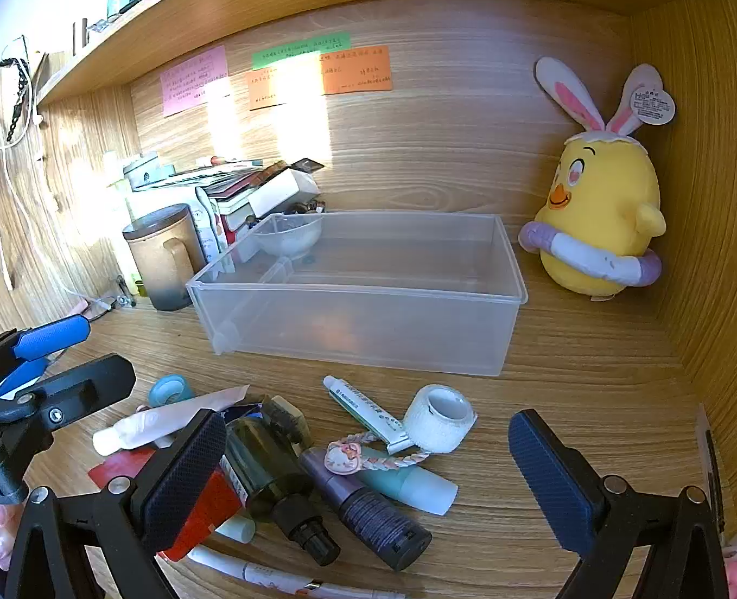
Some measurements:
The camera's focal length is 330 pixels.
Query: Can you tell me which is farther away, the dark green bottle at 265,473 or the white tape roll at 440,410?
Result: white tape roll
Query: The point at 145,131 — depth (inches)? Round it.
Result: 18
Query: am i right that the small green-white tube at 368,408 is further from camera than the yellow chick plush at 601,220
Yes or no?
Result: no
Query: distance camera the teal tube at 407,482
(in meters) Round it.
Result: 0.16
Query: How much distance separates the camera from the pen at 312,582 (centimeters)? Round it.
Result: 12
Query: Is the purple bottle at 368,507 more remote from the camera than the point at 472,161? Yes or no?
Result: no
